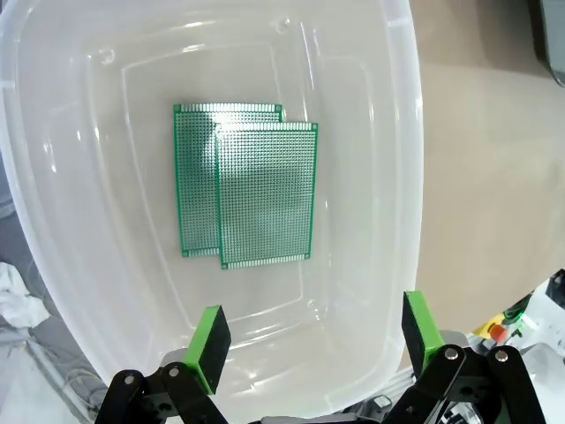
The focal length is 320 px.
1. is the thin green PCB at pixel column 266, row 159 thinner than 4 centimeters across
nope
